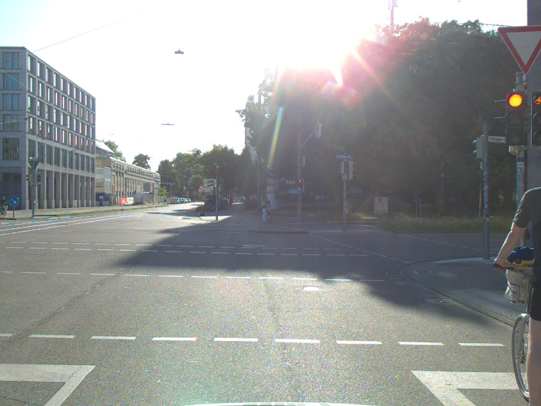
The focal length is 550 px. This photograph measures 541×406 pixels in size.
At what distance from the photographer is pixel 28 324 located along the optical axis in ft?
22.0

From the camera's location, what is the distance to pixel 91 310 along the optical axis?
761cm

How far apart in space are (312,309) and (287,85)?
4163 centimetres

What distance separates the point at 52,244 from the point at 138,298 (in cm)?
1028

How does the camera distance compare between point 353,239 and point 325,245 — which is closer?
point 325,245

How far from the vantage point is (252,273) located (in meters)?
11.9

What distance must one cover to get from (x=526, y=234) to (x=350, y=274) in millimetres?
8292

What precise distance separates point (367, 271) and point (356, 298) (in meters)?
3.60

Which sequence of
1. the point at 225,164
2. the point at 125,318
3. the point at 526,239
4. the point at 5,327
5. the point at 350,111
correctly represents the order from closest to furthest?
1. the point at 526,239
2. the point at 5,327
3. the point at 125,318
4. the point at 350,111
5. the point at 225,164

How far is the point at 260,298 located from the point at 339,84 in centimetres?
3899

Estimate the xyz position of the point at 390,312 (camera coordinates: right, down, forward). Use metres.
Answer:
(1.78, 1.55, 8.15)

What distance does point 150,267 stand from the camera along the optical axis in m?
12.5

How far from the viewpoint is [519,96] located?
857 cm

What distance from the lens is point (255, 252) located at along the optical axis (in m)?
16.6

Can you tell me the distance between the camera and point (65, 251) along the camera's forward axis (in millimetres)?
15663

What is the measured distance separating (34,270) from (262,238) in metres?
11.5

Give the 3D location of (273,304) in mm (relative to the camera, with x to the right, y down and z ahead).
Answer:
(50, 1497, 8453)

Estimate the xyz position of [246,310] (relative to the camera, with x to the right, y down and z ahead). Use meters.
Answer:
(-0.34, 1.48, 7.86)

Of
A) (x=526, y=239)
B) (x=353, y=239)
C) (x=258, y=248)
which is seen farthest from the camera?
(x=353, y=239)

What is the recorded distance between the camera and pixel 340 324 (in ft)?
23.4

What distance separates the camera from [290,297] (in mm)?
9191

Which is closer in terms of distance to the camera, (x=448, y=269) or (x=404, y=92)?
(x=448, y=269)

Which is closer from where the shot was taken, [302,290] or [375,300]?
[375,300]
